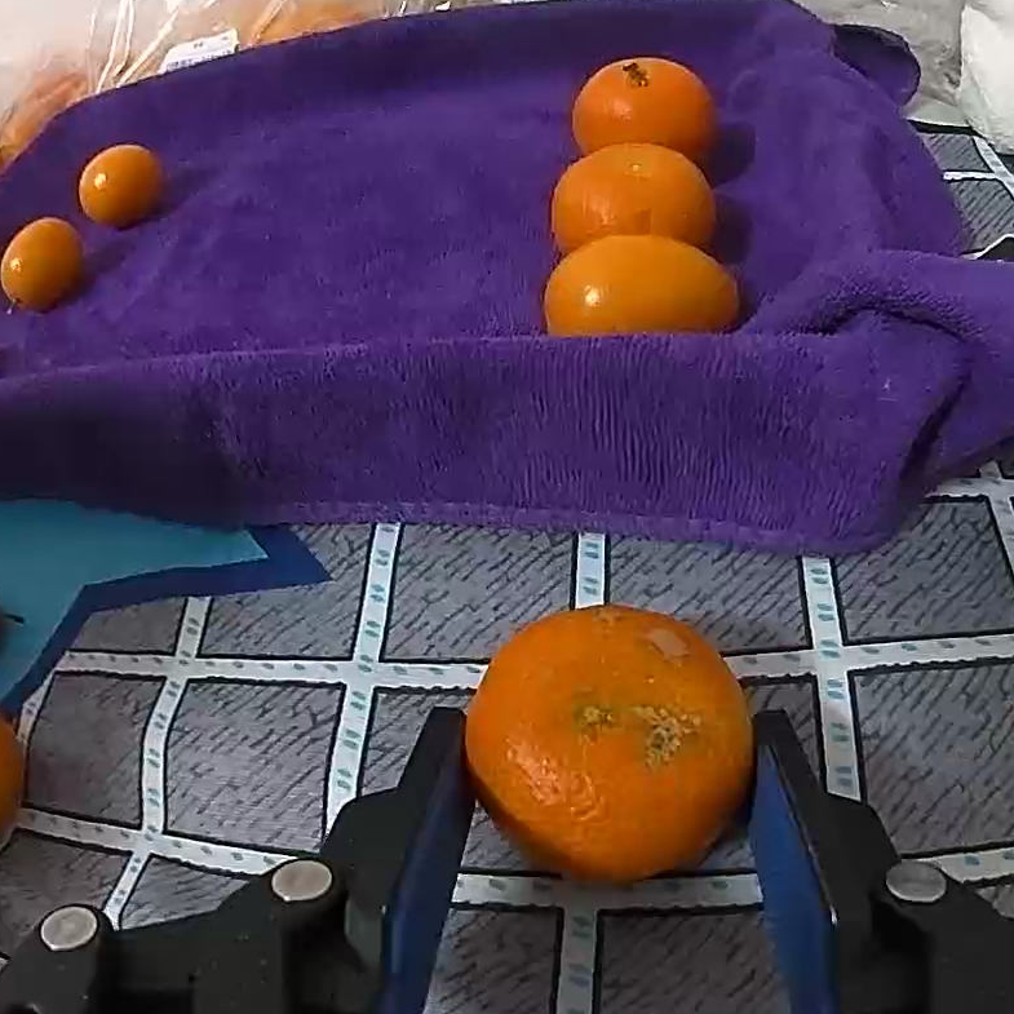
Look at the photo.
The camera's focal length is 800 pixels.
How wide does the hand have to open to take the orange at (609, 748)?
4.0 centimetres
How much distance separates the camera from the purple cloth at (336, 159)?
25.5 centimetres
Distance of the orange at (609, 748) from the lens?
10.0 centimetres
